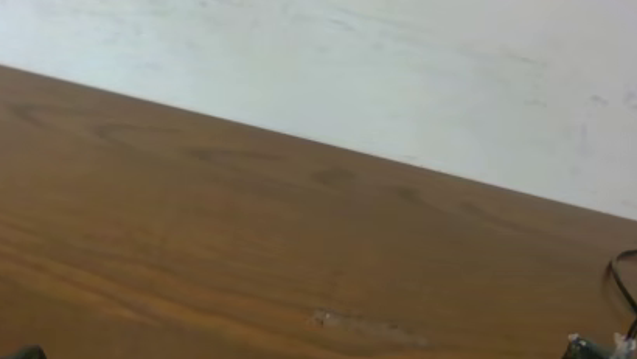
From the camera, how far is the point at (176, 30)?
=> 581 millimetres
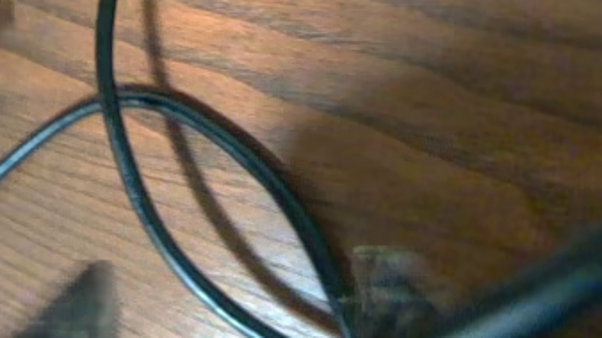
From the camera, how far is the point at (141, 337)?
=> 149 millimetres
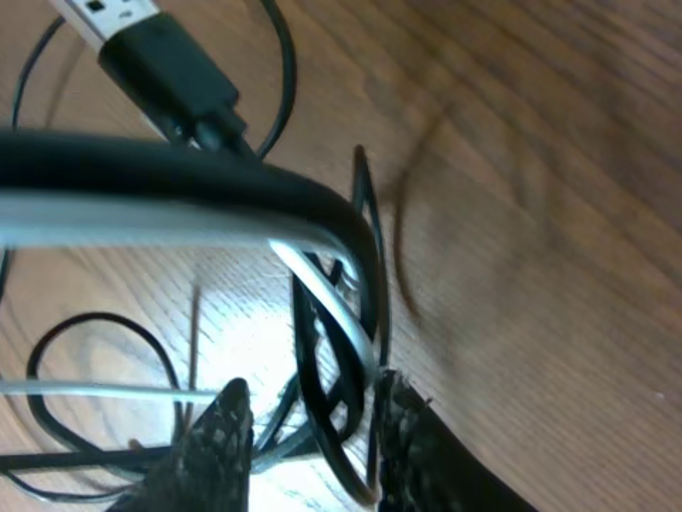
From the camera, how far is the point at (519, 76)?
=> 219 millimetres
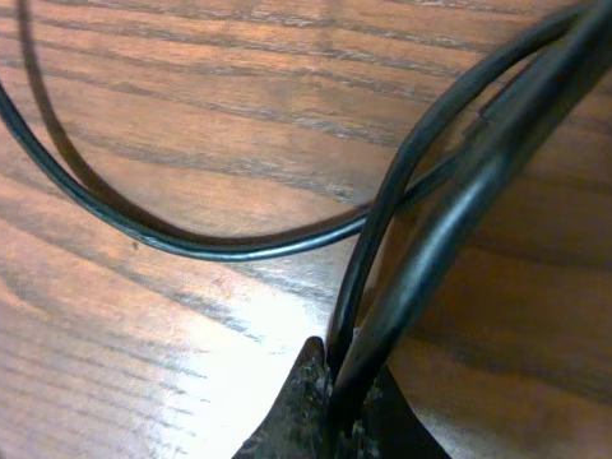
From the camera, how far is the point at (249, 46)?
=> 106 millimetres
